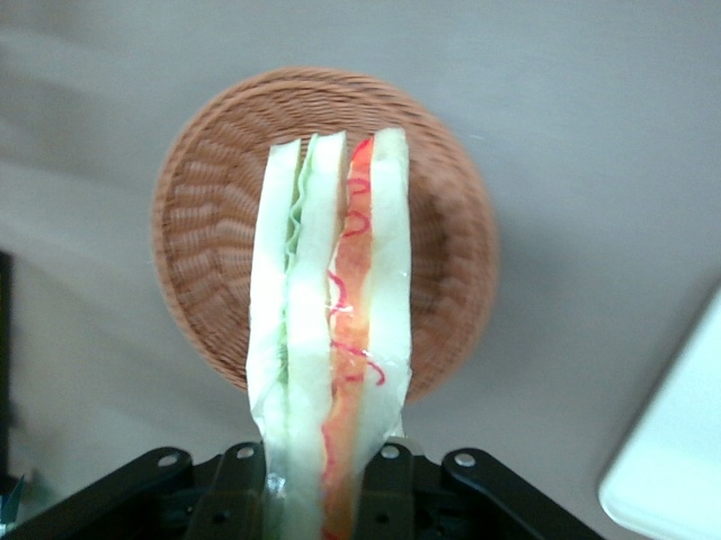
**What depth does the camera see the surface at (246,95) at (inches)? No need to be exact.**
~13 inches.

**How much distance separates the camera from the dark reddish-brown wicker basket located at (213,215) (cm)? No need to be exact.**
~41 centimetres.

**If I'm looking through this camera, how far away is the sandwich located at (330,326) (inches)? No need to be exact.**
~5 inches.

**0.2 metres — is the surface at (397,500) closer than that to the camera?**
Yes.

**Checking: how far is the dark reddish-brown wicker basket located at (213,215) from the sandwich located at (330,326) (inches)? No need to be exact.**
~13 inches.

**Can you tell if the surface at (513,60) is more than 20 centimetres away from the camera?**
Yes.

